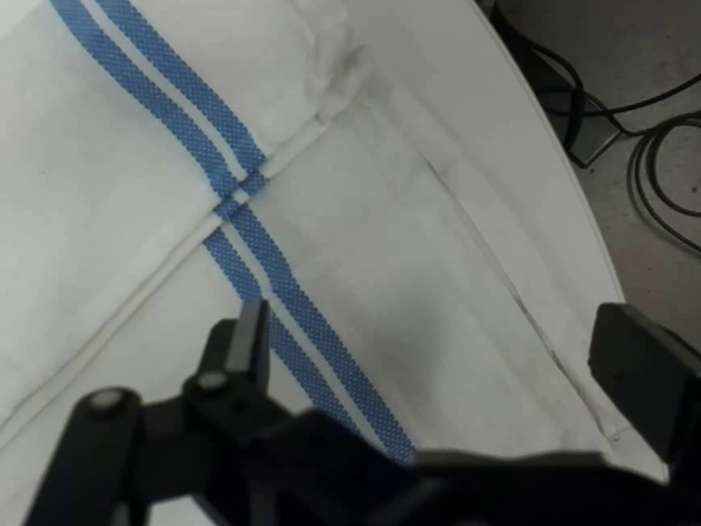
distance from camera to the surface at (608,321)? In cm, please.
Roughly 15.8 cm.
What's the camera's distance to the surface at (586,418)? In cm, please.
Close to 23.1 cm.
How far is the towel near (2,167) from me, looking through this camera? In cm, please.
About 24.6 cm.
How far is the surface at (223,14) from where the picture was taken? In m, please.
Roughly 0.235 m.
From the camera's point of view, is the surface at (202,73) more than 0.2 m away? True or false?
True
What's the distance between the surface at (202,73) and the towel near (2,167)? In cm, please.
Somewhere around 9.6 cm.
